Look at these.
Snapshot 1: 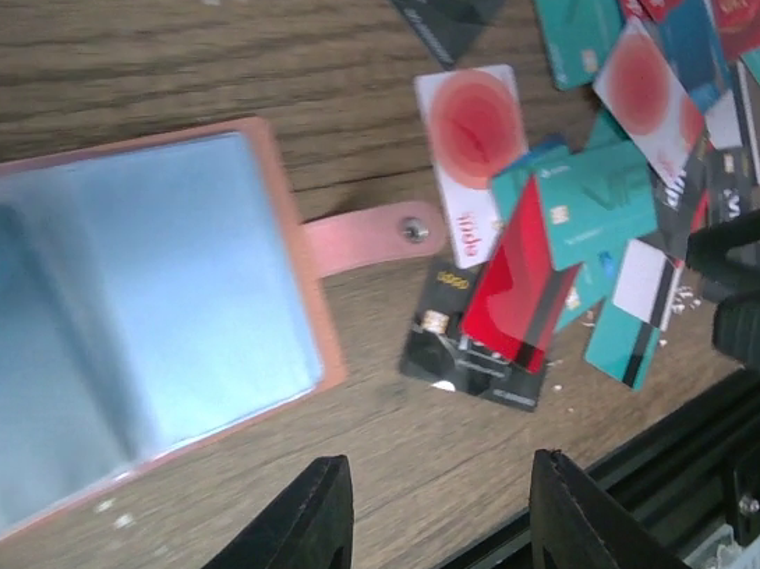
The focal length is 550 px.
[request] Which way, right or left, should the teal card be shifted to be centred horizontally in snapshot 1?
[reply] Left
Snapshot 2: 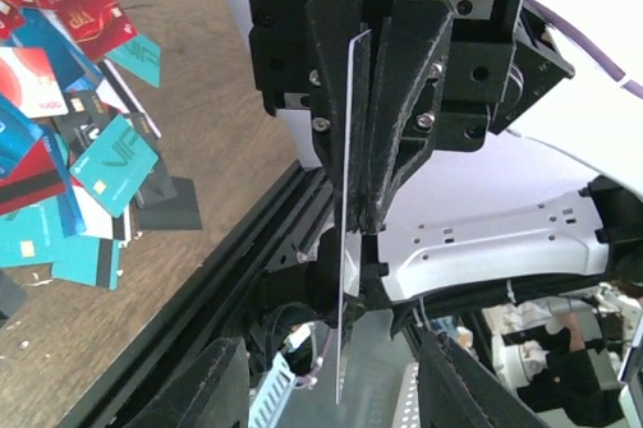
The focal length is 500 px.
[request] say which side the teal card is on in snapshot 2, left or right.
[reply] Left
